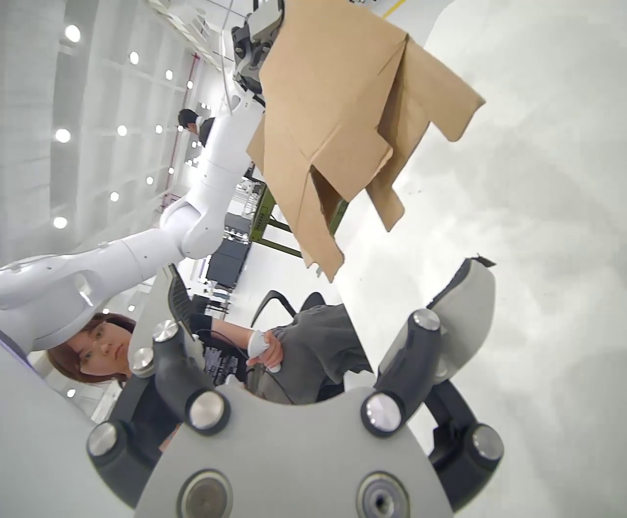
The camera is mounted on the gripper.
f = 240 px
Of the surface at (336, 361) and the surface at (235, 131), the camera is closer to the surface at (235, 131).
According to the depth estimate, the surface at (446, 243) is twenty-nine centimetres from the camera.
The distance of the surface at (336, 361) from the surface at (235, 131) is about fifty-three centimetres.
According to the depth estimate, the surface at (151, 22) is three hundred ninety centimetres from the camera.
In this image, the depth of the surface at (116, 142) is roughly four hundred thirteen centimetres.
